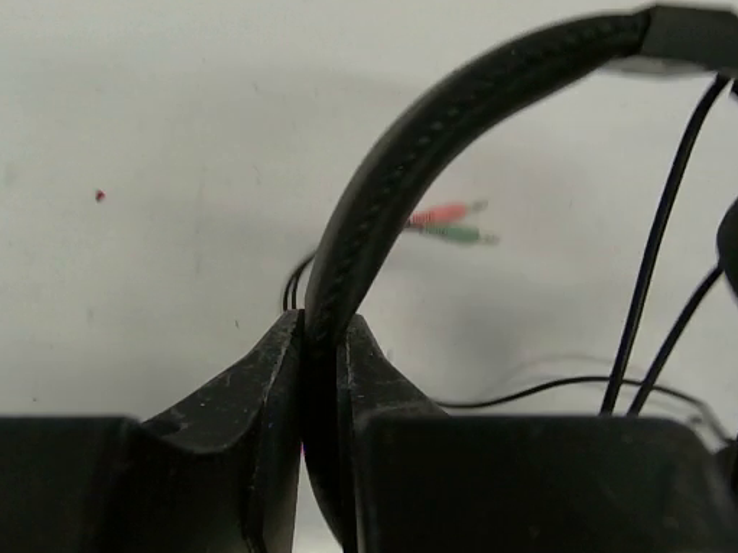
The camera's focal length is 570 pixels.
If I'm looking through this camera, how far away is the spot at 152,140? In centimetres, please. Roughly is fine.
About 31 centimetres.
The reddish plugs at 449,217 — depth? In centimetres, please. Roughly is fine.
About 33 centimetres.
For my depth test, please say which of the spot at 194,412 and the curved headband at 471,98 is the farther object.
The curved headband at 471,98.
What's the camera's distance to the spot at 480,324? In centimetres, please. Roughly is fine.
About 32 centimetres.
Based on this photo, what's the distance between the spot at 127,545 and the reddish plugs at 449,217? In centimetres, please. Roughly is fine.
About 30 centimetres.
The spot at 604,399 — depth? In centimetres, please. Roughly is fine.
About 31 centimetres.
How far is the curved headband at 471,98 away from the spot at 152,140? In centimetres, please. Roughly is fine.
About 25 centimetres.
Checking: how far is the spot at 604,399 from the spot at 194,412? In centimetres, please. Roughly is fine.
About 28 centimetres.
